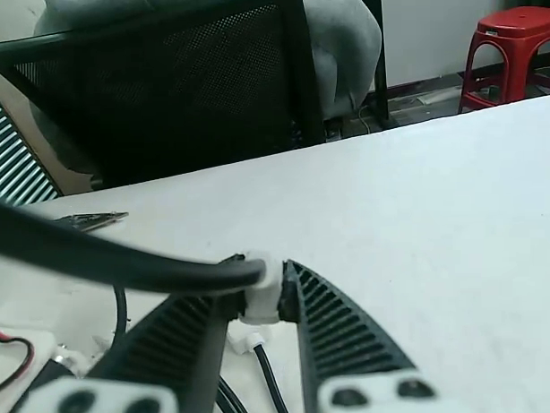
So how far away from us is pixel (434, 95) in this picture? Report lengths in meters. Just the number.
Answer:
1.978
Depth reading at pixel (394, 297)? Report lengths in meters. Just the number.
Answer:
0.266
Please tell me the depth of pixel (118, 132) as seen from the camera. Report lengths in meters. Just the number.
Answer:
0.611
distance from camera to pixel (348, 169)? Report lengths in meters. Just the number.
Answer:
0.398
